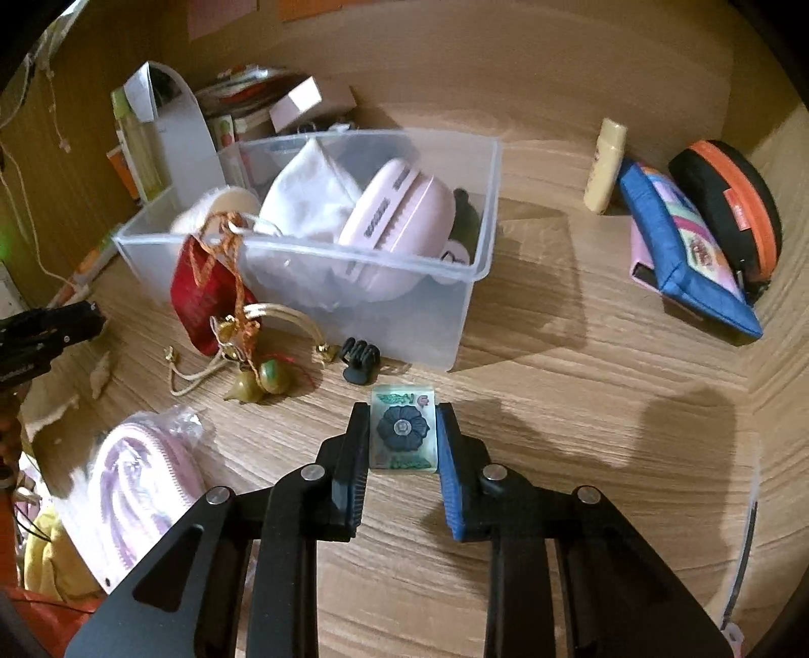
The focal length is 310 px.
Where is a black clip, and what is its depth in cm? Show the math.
Pixel: (360, 357)
Opposite edges: (353, 384), (363, 339)
Apparent span = √((363 − 353)² + (384 − 339)²) = 46 px
Physical span ≈ 2.4 cm
Depth = focal length × physical span ÷ apparent span = 310 × 2.4 ÷ 46 = 16.2 cm
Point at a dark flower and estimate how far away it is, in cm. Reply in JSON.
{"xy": [403, 433], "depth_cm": 10.9}
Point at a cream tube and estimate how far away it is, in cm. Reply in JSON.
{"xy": [604, 165], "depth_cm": 21.3}
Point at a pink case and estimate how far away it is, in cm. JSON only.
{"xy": [400, 223], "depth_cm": 11.1}
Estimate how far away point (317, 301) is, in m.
0.145
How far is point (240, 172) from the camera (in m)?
0.258
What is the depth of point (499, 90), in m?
0.235
